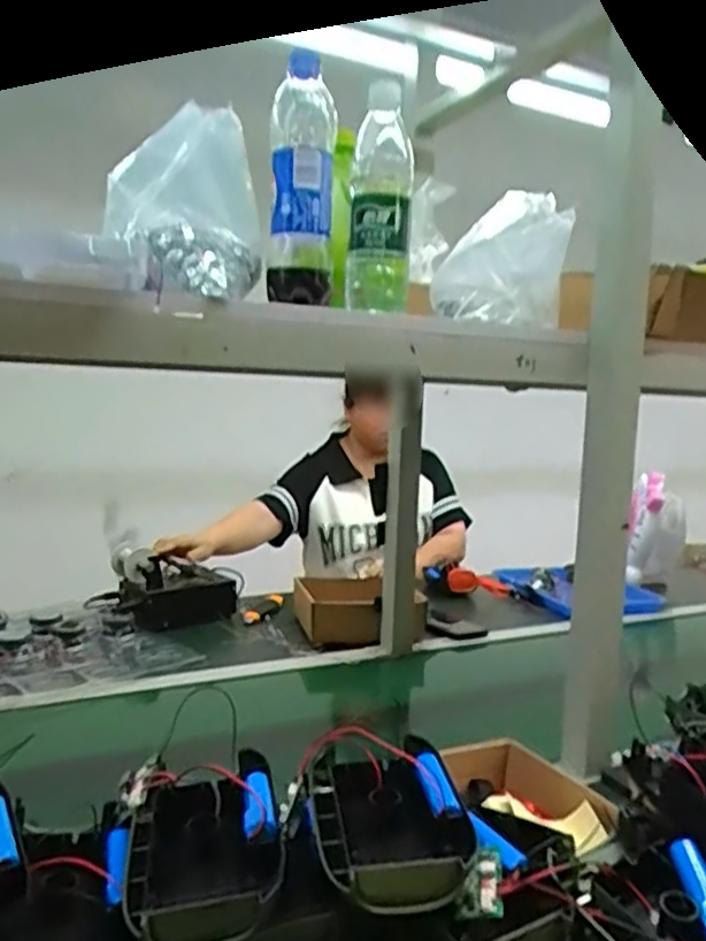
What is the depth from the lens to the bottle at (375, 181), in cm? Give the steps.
Opposite edges: (387, 78), (375, 311)
Physical span across the line of sight ~ 23.6 cm
Apparent span = sqrt((387 - 375)**2 + (311 - 78)**2) = 233 px
Focal length ~ 750 px
Distance from the camera = focal length * physical span / apparent span = 750 * 23.6 / 233 = 76.0 cm
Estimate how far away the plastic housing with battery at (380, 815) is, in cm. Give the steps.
Opposite edges: (407, 736), (406, 915)
Physical span across the line of sight ~ 11.9 cm
Apparent span = sqrt((407 - 406)**2 + (915 - 736)**2) = 179 px
Distance from the camera = focal length * physical span / apparent span = 750 * 11.9 / 179 = 49.9 cm
